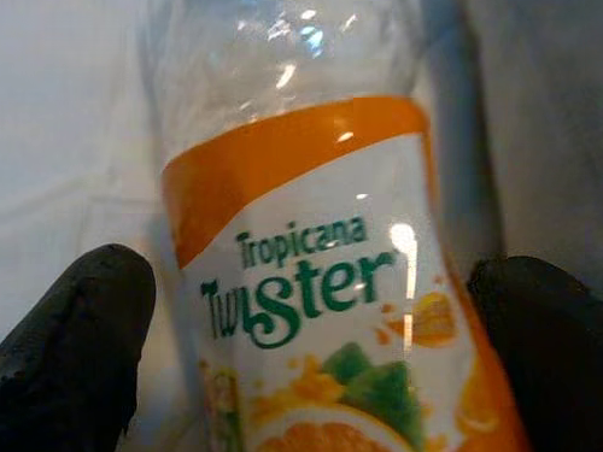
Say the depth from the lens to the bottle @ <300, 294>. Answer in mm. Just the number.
72

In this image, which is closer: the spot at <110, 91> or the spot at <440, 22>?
spot at <110, 91>

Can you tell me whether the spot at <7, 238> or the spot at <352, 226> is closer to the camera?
spot at <352, 226>

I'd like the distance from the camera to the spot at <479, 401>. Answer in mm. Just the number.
71

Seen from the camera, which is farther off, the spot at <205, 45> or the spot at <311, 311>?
spot at <205, 45>

